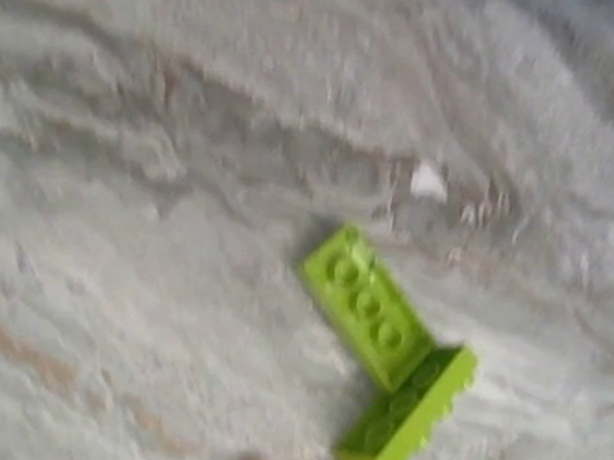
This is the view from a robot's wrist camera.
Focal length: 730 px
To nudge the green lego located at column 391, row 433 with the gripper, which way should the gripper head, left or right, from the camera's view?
right
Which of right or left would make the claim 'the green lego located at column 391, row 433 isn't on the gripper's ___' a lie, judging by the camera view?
right
